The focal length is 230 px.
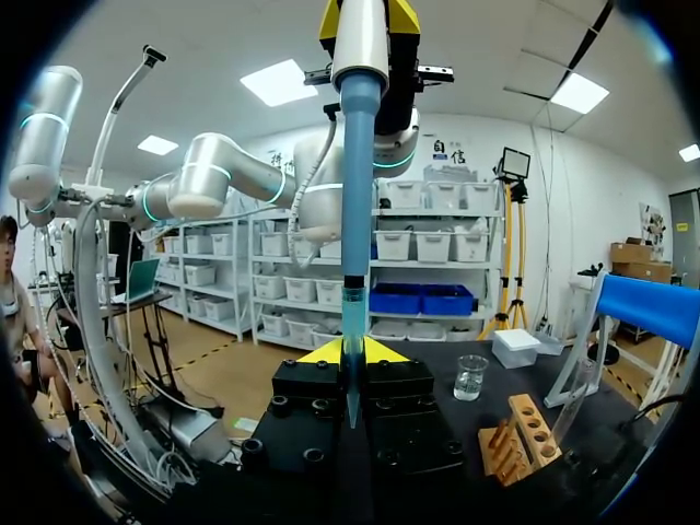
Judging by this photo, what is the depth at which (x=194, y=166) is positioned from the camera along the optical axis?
1.192ft

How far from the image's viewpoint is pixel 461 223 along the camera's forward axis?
2018mm

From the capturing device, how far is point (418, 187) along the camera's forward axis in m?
1.760

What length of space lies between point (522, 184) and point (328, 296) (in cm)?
198.1

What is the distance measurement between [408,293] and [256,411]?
1.619 metres

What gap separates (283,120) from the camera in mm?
2481

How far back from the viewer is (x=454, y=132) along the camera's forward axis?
2.161 meters

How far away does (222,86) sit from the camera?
5.191 ft

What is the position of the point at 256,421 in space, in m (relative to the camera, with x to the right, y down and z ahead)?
(-0.609, 1.029, 1.057)

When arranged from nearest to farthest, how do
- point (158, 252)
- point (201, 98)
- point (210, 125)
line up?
point (201, 98), point (210, 125), point (158, 252)

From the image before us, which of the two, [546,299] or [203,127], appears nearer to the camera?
[546,299]

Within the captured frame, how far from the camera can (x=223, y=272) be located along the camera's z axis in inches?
114.30

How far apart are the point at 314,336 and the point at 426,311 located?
96.1cm

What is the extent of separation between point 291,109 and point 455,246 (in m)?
2.303

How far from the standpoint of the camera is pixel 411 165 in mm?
2293

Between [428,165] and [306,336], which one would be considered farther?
[428,165]

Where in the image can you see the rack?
(521,436)

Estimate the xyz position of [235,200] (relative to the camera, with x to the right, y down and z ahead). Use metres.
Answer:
(-1.294, -0.594, 2.224)

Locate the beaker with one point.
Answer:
(470, 377)
